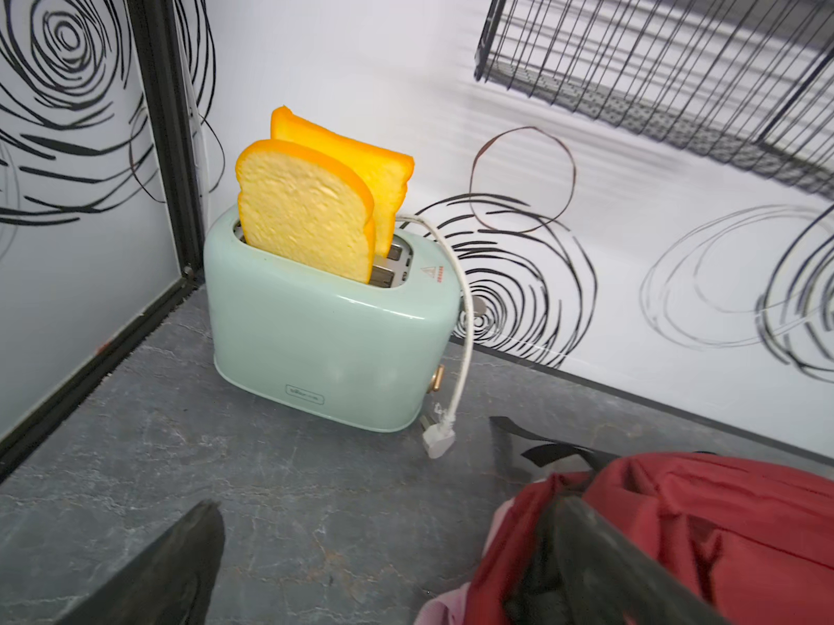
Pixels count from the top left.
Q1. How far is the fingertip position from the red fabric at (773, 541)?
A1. 27.5 cm

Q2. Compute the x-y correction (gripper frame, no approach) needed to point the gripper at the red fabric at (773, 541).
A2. right: 23.6 cm, down: 12.3 cm

